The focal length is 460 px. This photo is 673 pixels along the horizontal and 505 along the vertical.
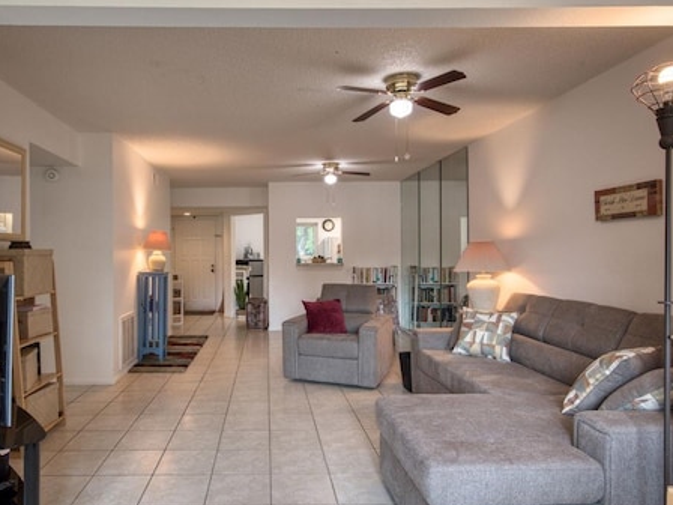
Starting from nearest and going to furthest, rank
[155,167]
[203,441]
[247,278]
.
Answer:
[203,441], [155,167], [247,278]

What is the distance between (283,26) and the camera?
1.66 m

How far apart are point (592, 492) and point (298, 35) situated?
244 centimetres

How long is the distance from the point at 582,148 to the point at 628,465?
7.70 ft

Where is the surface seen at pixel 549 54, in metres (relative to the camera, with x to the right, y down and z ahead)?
(1.25, -1.17, 2.87)

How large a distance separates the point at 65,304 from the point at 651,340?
455cm

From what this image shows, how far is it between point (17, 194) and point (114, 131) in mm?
1234

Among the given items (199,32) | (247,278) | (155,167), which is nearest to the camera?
(199,32)

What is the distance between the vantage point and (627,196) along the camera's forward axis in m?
3.02

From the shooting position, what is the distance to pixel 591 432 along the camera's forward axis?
186cm

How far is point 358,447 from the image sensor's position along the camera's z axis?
2.97 meters

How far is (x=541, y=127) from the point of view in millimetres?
3923

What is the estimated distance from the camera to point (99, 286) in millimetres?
4222

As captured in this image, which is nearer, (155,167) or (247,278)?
(155,167)

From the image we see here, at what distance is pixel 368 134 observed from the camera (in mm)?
4576

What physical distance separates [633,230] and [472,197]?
2347mm

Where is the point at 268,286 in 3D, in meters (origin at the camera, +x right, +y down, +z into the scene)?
(-1.13, 0.55, 7.36)

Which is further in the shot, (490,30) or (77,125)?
(77,125)

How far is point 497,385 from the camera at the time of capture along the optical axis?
9.34ft

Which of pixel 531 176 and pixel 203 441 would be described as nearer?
pixel 203 441

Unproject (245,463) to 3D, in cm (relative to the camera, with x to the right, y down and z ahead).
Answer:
(-55, 126, 269)

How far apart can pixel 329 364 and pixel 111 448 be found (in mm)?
2075

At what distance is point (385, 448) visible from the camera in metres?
2.39
